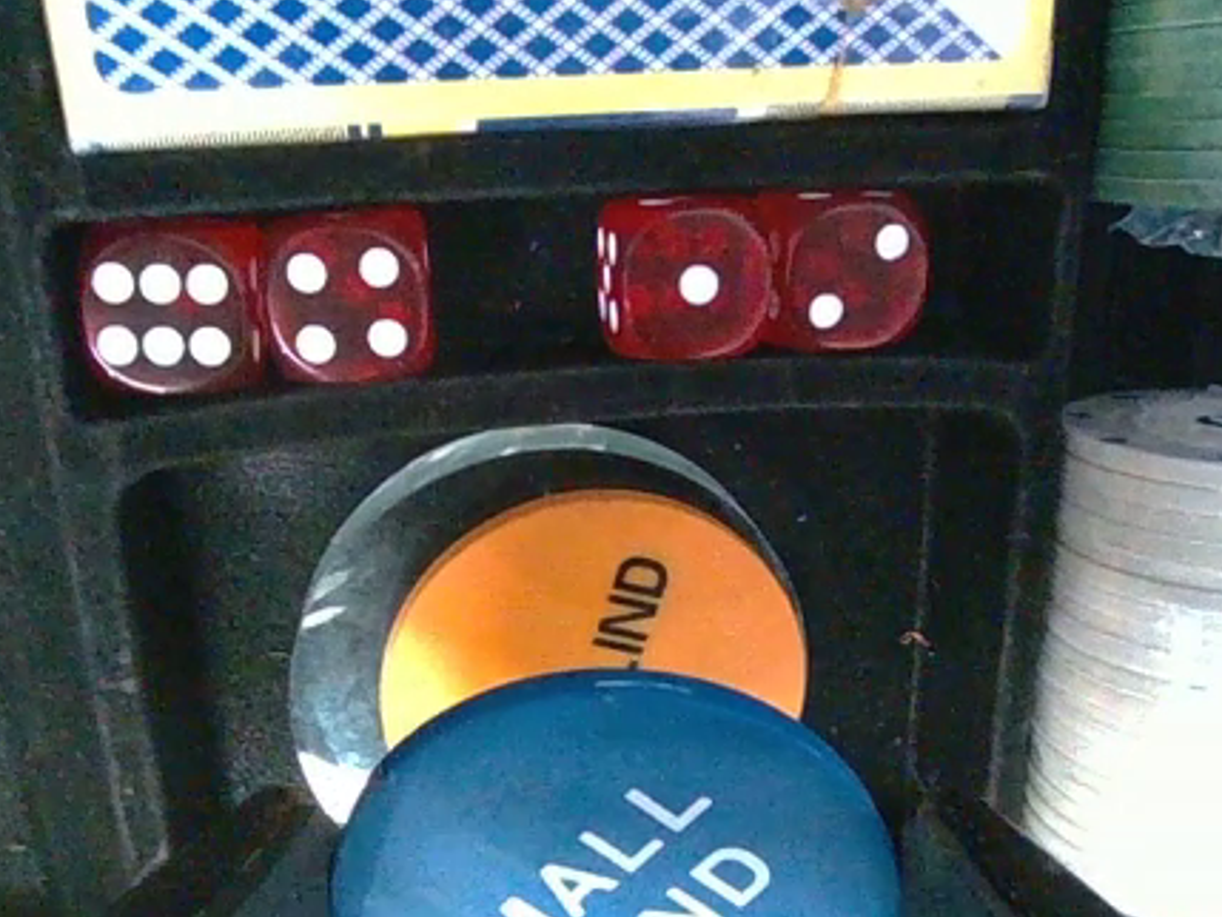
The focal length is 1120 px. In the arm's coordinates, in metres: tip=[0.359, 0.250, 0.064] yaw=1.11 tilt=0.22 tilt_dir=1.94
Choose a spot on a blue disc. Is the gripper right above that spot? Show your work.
Blue disc: pixel (619, 892)
Where the gripper would land: (611, 843)
Error right in the image ~ 0.000 m
Error up in the image ~ -0.001 m
Image right, in the arm's axes = (cos(yaw), sin(yaw)) = (cos(1.11), sin(1.11)) = (0.445, 0.896)
Image up, in the arm's axes = (-sin(yaw), cos(yaw)) = (-0.896, 0.445)
Move = error right * image right + error up * image up = 0.000 * (0.445, 0.896) + (-0.001) * (-0.896, 0.445) = (0.001, 0.000) m
Target = tip + move = (0.359, 0.250) + (0.001, 0.000) = (0.360, 0.250) m
Length of the move = sqrt(0.001**2 + 0.000**2) = 0.001 m
Lined up (within 0.02 m)? 0.001 < 0.02, so yes
